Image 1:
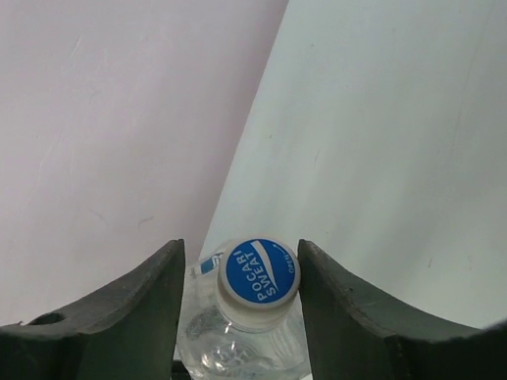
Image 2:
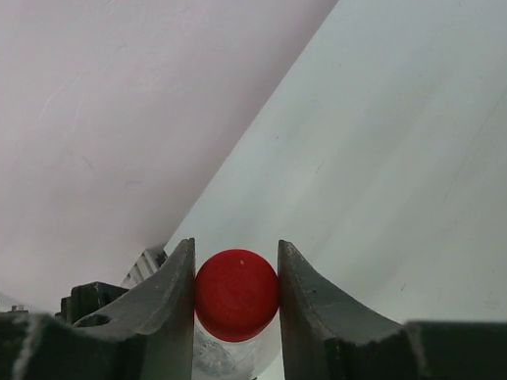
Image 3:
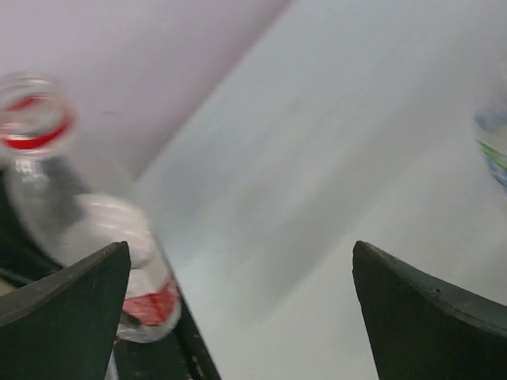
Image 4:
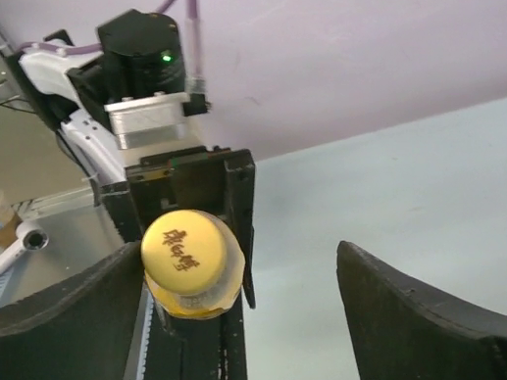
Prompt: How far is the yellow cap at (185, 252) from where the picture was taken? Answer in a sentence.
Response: In this image, the depth of the yellow cap at (185, 252) is roughly 14.2 cm.

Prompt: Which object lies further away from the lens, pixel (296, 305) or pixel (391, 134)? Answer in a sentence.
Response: Between pixel (296, 305) and pixel (391, 134), the object deeper in the scene is pixel (391, 134).

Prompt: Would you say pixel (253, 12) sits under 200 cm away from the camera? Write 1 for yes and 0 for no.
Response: 1

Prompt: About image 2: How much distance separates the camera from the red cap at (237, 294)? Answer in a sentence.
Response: The red cap at (237, 294) appears at a camera distance of 12.9 cm.

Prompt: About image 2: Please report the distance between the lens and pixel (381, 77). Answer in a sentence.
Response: Pixel (381, 77) appears at a camera distance of 62.0 cm.

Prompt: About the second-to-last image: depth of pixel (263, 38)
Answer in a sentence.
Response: The picture puts pixel (263, 38) at a depth of 78.2 cm.

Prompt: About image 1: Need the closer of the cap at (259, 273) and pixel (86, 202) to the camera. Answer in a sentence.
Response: Looking at the cap at (259, 273) and pixel (86, 202), what sits nearer the lens is the cap at (259, 273).

